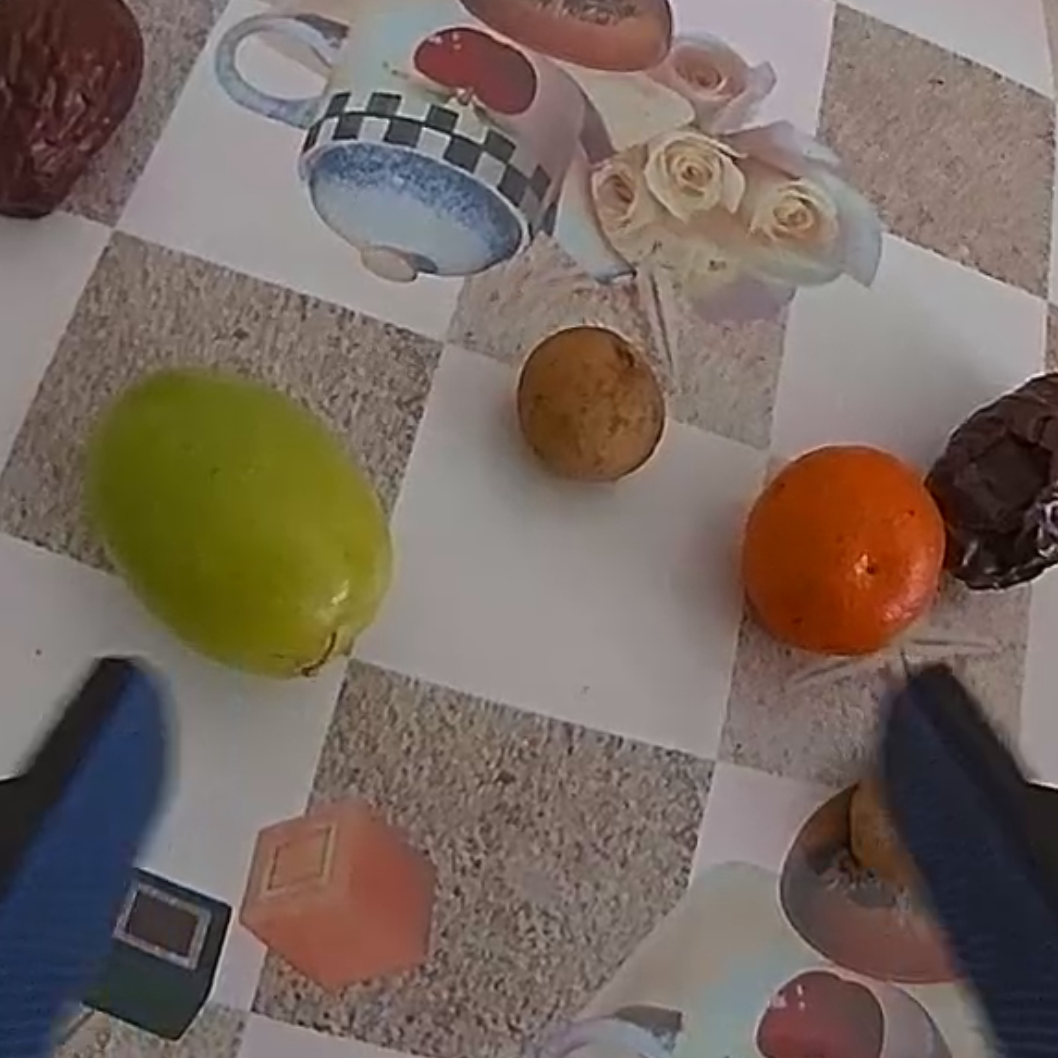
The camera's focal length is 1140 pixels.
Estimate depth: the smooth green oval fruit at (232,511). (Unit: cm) 15.5 centimetres
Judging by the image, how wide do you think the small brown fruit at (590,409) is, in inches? 1.0 inches
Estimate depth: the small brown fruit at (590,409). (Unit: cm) 19.1 centimetres
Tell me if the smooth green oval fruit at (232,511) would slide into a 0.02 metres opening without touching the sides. No
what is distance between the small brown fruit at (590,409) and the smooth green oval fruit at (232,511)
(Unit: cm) 6.5 centimetres
